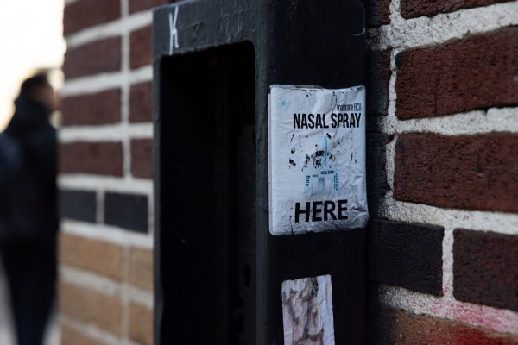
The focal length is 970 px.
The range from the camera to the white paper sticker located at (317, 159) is 41.1 inches.
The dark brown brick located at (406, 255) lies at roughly 41.9 inches from the camera.
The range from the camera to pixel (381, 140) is 43.2 inches.
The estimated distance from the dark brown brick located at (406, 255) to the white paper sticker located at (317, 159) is 5.7 inches.
